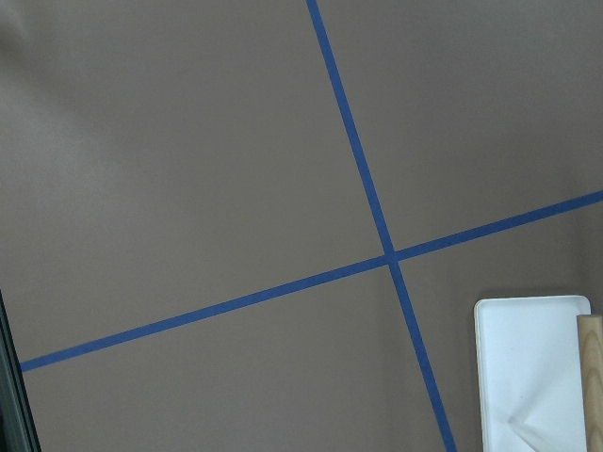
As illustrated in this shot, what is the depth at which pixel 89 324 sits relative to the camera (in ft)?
1.478

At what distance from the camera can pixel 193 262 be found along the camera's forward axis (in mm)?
447

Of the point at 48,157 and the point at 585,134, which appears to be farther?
the point at 48,157

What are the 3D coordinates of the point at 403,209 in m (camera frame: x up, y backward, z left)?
(0.019, -0.437, -0.101)

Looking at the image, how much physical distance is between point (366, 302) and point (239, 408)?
16.4 centimetres

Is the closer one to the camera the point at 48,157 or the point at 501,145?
the point at 501,145

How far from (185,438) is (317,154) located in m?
0.314

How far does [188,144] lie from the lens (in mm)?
456

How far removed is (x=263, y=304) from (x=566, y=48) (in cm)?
39.7

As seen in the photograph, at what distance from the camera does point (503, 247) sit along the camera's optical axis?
0.428 m

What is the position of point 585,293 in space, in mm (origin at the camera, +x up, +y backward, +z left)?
(-62, -419, -272)

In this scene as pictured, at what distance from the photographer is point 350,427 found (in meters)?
0.427

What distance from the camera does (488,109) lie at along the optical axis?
437 mm

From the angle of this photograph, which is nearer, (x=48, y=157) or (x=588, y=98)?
(x=588, y=98)

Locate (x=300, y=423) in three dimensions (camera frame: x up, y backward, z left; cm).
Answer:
(-19.1, -43.0, 0.2)

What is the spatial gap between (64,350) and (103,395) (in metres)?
0.061

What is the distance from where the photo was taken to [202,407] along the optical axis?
0.437 m

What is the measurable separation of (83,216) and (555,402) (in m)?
0.502

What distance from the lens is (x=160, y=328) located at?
0.445 m

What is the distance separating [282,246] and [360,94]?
0.571 ft

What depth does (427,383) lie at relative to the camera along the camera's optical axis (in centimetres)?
42.4
